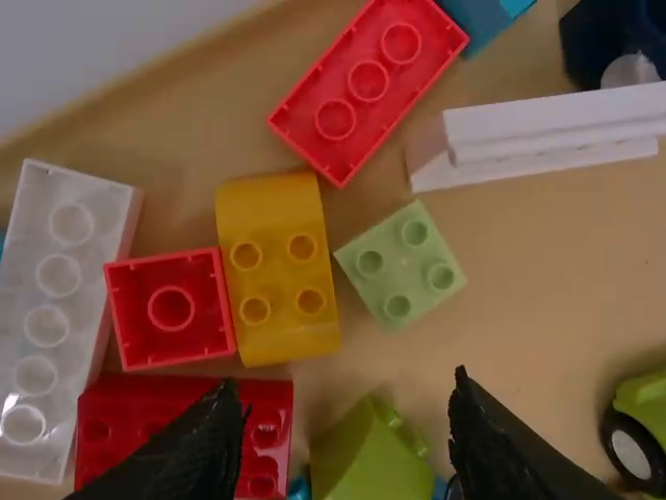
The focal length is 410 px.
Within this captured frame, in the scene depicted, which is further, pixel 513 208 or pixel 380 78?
pixel 513 208

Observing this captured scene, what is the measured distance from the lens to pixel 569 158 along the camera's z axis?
0.15 m

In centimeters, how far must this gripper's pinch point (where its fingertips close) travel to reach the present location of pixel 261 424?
4.5

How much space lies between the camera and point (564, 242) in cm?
15.5

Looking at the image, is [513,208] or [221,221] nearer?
[221,221]

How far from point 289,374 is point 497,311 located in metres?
0.08

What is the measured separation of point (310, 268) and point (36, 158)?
9.8 centimetres

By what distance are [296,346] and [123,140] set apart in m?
0.09

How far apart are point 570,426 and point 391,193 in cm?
11.9

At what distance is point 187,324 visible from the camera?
0.397ft

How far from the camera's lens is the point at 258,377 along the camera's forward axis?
0.15 metres

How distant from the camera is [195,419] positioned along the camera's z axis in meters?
0.07

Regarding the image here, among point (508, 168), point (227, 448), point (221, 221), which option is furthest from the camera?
point (508, 168)

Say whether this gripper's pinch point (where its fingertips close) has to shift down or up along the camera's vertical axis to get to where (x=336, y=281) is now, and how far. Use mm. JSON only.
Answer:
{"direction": "up", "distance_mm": 24}

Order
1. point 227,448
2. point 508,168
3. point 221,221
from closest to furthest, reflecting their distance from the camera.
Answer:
point 227,448, point 221,221, point 508,168

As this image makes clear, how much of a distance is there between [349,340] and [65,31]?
14.0 centimetres

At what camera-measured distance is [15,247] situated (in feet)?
0.40

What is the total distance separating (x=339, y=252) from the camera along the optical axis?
4.99 inches

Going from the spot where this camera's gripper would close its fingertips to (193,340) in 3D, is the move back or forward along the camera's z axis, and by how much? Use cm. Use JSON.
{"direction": "forward", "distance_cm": 2.8}

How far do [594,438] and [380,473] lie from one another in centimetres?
9.8

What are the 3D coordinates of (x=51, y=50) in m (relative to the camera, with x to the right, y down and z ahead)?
(-0.094, -0.066, 0.131)

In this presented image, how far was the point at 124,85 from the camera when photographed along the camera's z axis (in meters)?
0.13

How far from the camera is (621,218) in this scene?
0.515ft

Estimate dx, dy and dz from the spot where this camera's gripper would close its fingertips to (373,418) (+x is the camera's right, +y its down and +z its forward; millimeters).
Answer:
(10, 21, 41)

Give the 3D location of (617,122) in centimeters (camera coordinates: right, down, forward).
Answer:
(7.5, -3.6, 11.0)

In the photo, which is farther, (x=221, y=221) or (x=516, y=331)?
(x=516, y=331)

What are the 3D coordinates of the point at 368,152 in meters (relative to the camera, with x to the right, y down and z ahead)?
(0.008, -0.032, 0.128)
